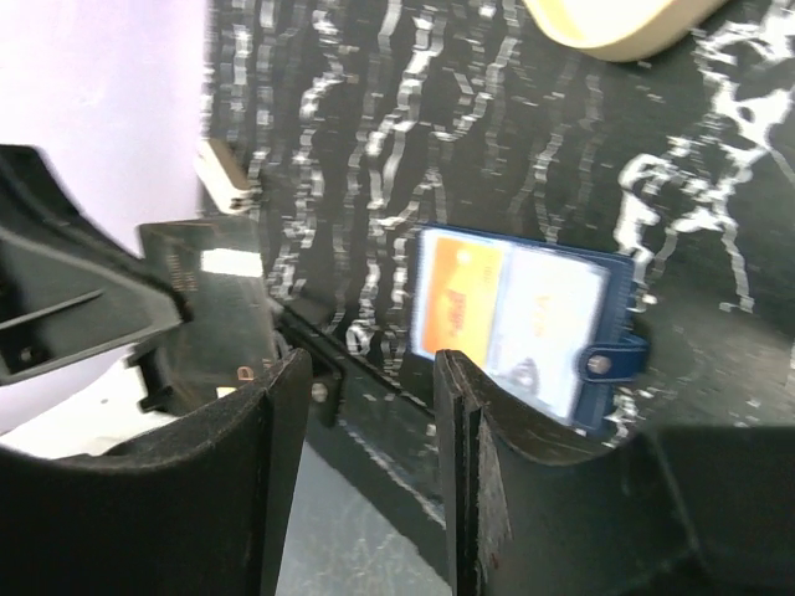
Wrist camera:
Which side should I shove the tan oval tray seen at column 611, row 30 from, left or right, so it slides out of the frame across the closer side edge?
left
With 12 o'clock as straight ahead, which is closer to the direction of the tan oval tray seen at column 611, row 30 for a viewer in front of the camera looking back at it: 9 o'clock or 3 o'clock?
9 o'clock
